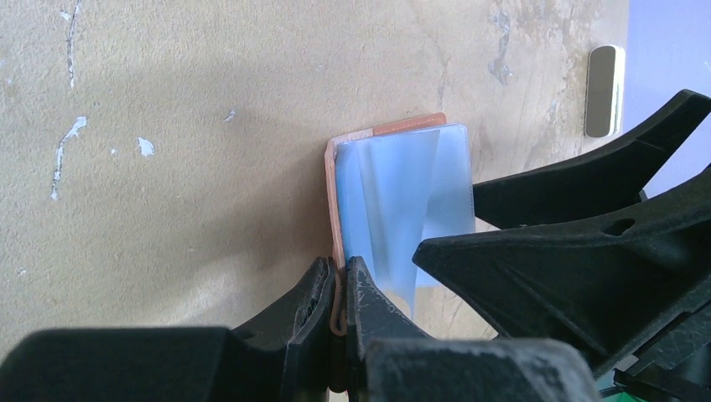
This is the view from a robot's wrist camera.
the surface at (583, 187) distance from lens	185 mm.
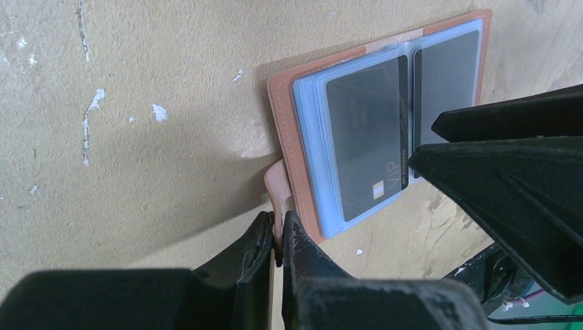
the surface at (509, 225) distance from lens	124 mm.
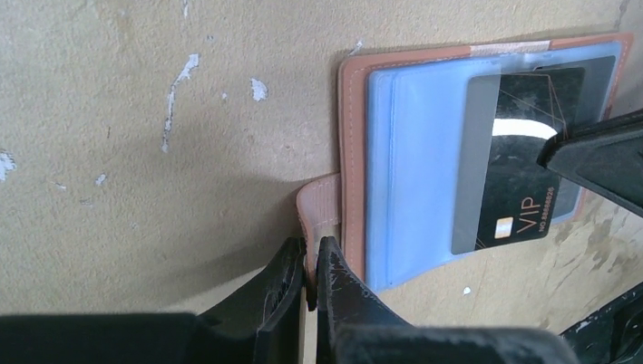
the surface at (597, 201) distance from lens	243 mm.
